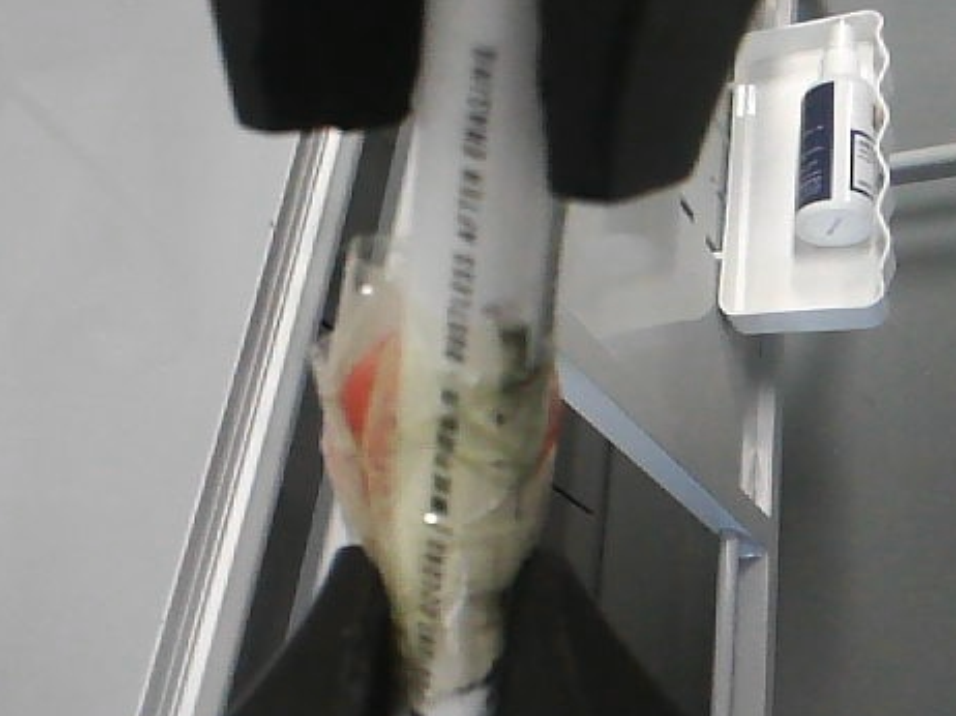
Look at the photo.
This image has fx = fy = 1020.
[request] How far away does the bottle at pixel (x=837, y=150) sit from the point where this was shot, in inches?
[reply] The distance between the lens and the bottle at pixel (x=837, y=150) is 21.7in.
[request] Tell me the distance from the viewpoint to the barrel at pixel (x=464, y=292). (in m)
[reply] From the viewpoint of this photo, the barrel at pixel (x=464, y=292) is 0.087m away.
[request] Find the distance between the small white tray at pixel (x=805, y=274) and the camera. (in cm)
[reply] The small white tray at pixel (x=805, y=274) sits 55.3cm from the camera.
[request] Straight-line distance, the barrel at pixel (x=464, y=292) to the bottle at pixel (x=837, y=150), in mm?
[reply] The straight-line distance between the barrel at pixel (x=464, y=292) and the bottle at pixel (x=837, y=150) is 515mm.
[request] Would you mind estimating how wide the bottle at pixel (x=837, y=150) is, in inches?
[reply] The physical width of the bottle at pixel (x=837, y=150) comes out to 1.5in.
